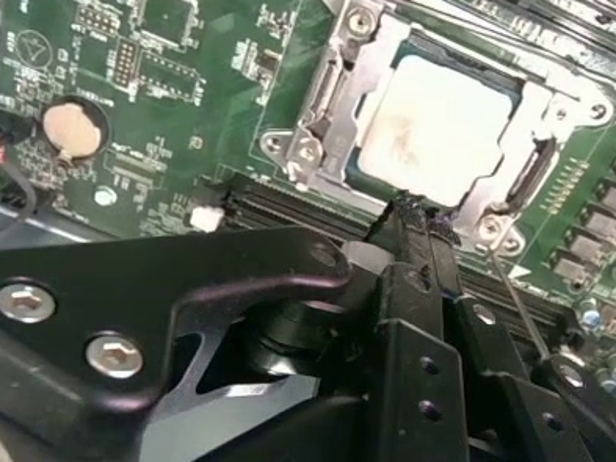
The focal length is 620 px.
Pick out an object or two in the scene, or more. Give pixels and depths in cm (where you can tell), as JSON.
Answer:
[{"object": "thin lever rod", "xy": [519, 304]}, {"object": "cpu cover", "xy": [340, 47], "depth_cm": 19.7}]

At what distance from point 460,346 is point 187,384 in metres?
0.049

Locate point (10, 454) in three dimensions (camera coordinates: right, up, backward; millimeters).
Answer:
(-31, -24, -67)

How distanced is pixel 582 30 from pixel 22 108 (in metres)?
0.190

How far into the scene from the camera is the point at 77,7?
210 mm

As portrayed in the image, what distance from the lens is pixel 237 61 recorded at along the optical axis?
210 millimetres

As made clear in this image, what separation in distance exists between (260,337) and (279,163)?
12.5cm

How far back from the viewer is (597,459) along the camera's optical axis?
9.5 centimetres

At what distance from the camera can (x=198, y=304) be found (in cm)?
8.8

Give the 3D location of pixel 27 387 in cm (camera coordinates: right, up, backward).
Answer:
(-2.9, -1.7, -6.7)

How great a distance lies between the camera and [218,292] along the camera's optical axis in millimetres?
90

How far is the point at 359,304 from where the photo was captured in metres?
0.113

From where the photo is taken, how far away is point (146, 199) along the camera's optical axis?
0.791 ft

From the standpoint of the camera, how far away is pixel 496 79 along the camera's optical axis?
7.64 inches

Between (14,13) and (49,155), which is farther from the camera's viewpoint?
(49,155)

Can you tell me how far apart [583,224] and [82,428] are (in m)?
0.190

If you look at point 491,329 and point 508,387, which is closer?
point 508,387

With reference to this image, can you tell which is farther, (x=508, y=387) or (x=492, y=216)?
(x=492, y=216)
